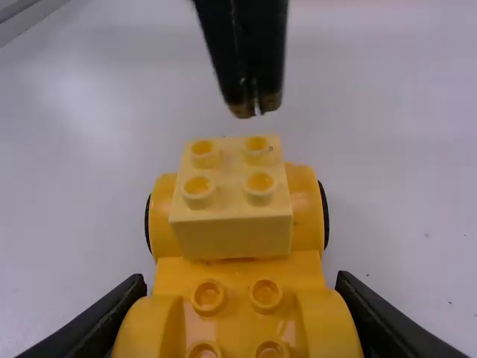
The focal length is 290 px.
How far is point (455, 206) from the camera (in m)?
0.123
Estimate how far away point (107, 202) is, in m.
0.139
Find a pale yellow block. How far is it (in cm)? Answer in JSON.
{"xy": [235, 232], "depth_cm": 8.2}
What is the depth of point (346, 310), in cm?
7.3
